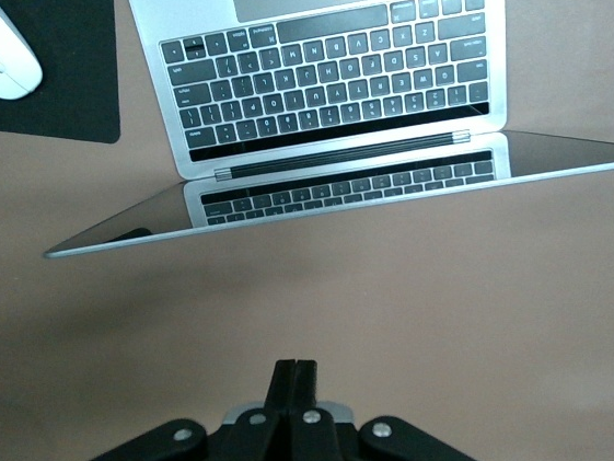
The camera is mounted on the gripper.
Checking point (508,299) against the laptop at (331,67), the one with less depth is the laptop at (331,67).
Of point (257,460) and point (35,88), the one sitting further away is point (35,88).
From the viewpoint of this photo, point (456,10) is 34.0 cm away.
From the viewpoint of this photo, point (375,62) is 35.7 cm away.
